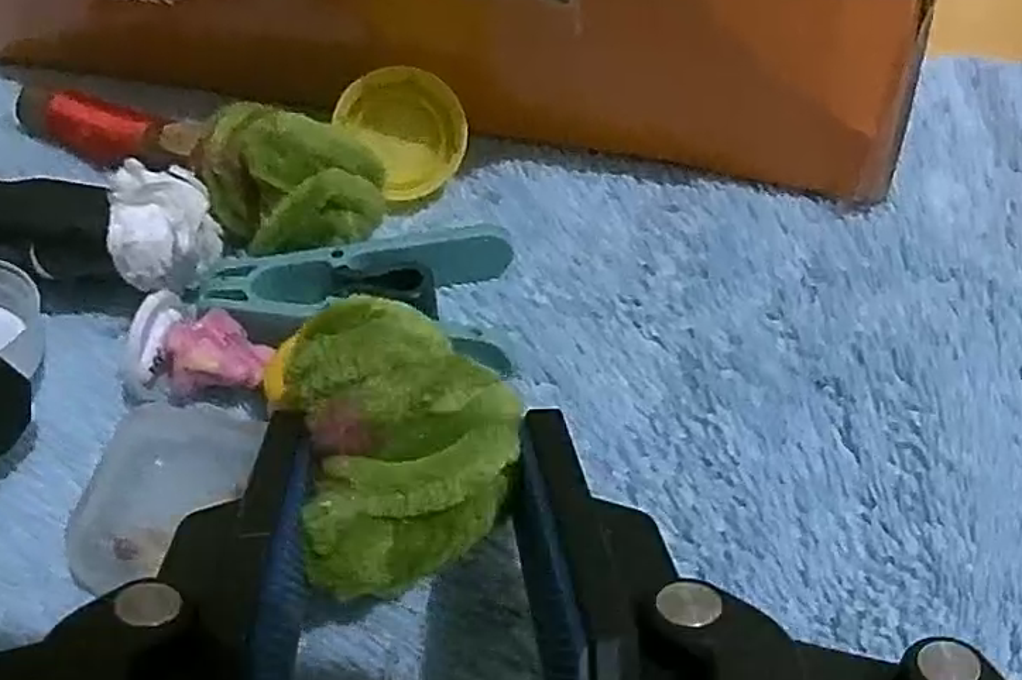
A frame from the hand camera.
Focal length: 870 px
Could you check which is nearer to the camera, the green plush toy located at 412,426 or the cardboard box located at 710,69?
The green plush toy
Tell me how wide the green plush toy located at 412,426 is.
Roughly 2.6 cm
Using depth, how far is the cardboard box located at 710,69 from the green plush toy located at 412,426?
Roughly 10.0 cm
